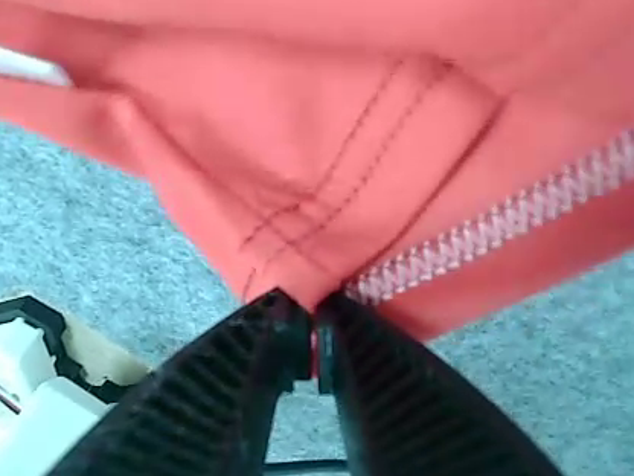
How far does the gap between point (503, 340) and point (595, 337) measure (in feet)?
0.081

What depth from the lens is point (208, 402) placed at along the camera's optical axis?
0.333ft

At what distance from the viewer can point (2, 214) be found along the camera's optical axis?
221mm

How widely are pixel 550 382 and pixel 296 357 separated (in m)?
0.107

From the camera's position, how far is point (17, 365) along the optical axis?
0.247 metres

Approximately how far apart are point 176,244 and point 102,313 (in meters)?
0.050

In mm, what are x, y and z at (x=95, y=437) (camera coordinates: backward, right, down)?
(-95, -29, 26)

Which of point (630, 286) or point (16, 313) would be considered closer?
point (630, 286)

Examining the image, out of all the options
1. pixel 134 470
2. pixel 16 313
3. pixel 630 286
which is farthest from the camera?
pixel 16 313

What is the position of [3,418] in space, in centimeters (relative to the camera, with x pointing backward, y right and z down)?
(-26.3, -11.4, 6.6)

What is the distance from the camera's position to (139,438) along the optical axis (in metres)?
0.095

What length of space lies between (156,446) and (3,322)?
0.185 meters

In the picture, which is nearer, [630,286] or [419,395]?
[419,395]

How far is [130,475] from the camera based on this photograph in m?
0.089

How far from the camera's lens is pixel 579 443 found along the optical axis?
218mm

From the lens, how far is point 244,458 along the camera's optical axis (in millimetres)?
96

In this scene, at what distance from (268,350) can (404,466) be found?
0.109 ft

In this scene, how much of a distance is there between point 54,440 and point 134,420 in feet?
0.579

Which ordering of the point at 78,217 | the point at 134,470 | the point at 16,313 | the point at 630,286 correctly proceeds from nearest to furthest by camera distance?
the point at 134,470 → the point at 630,286 → the point at 78,217 → the point at 16,313

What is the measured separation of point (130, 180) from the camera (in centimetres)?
19.5

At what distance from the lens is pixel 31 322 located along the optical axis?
0.251 metres

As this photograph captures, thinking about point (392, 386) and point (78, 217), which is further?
point (78, 217)

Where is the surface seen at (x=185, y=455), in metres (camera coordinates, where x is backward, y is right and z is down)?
(-0.092, -0.017, 0.028)
